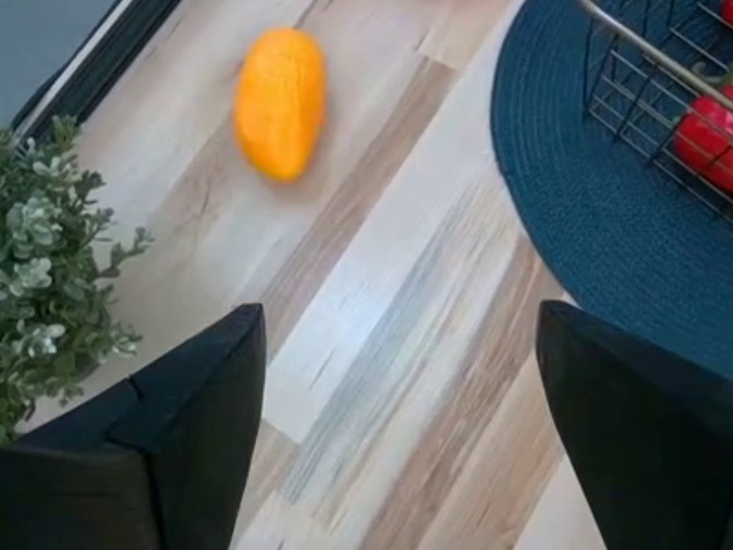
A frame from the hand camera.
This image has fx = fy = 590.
What's the grasp width for the orange pepper at (x=280, y=77)? Tell me briefly. Answer: Somewhere near 0.059 m.
